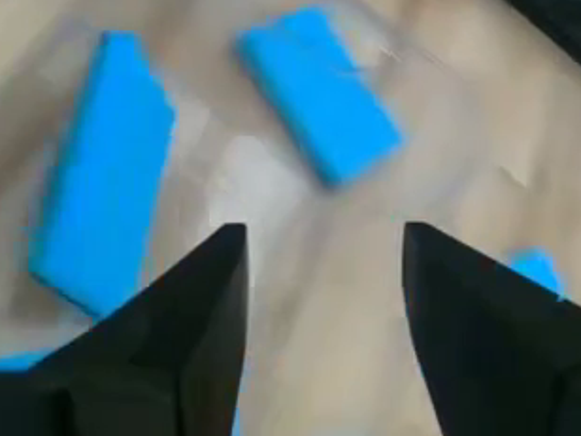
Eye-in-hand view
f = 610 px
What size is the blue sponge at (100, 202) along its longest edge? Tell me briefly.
The longest measurement of the blue sponge at (100, 202) is around 11.0 centimeters.
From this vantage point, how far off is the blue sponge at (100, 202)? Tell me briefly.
In camera coordinates, the blue sponge at (100, 202) has a depth of 23.6 centimeters.
